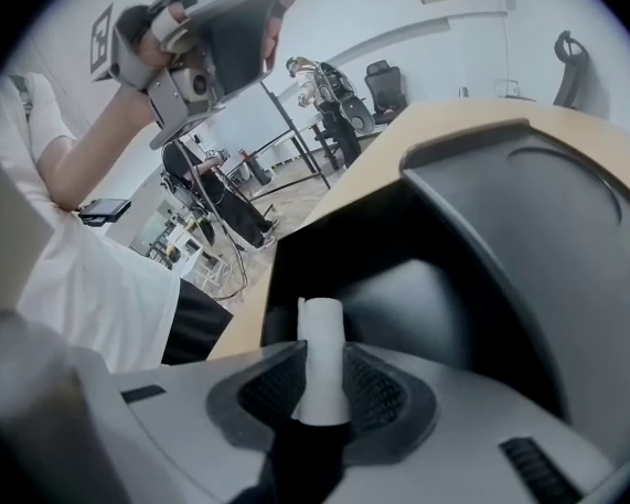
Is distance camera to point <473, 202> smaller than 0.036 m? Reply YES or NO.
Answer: NO
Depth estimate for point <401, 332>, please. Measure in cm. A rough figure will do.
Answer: 11
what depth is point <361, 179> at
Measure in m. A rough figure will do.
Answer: 0.28
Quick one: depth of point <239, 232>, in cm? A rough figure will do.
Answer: 190
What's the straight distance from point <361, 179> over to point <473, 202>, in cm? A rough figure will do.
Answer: 24
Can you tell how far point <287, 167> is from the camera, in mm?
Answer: 3747
